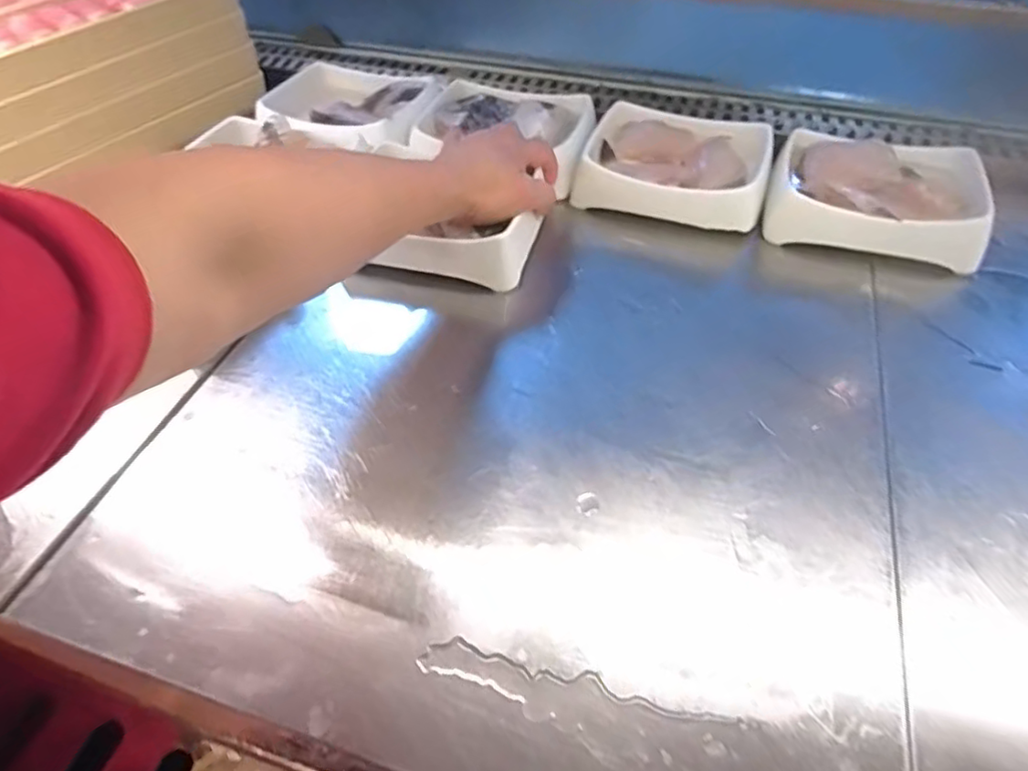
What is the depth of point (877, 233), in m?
0.501
